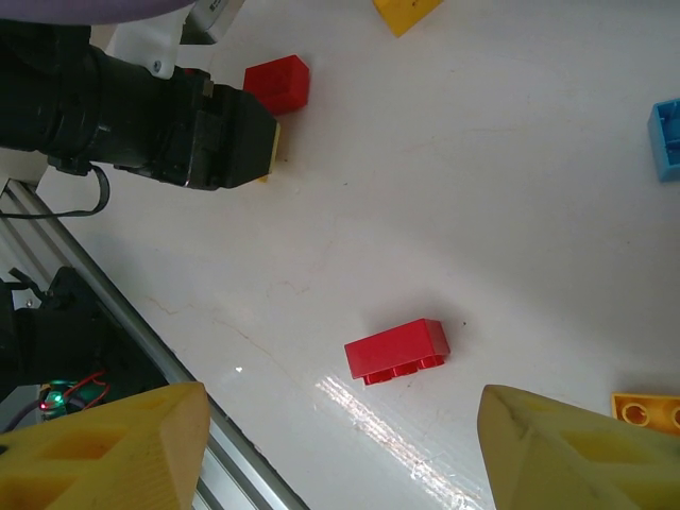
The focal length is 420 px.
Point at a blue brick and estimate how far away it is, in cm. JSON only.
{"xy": [666, 139], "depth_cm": 18.4}
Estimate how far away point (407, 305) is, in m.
0.250
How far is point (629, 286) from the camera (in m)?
0.198
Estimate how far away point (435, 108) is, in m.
0.266
